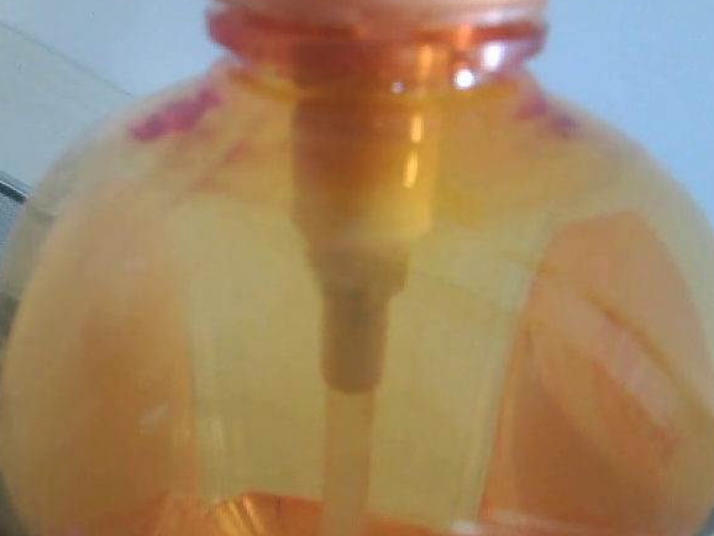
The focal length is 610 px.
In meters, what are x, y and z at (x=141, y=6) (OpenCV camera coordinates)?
(-0.166, -0.201, 0.465)

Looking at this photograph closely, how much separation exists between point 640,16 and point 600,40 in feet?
0.09

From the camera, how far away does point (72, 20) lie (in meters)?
0.48

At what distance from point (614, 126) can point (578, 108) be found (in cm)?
3.1

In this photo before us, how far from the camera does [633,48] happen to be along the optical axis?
42.9 centimetres

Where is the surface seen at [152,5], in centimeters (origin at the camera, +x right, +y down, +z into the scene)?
(-15.6, -20.1, 46.4)

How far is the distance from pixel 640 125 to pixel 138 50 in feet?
1.28

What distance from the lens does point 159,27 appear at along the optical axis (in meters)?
0.47

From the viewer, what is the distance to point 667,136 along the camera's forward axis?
45.3 cm

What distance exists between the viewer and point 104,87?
0.49m

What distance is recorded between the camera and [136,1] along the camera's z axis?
1.523 feet

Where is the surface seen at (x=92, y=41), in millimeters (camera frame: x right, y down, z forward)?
(-212, -182, 486)

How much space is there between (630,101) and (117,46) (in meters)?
0.40

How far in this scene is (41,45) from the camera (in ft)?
1.62

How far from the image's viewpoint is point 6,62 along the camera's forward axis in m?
0.45

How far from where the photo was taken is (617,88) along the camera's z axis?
17.46 inches
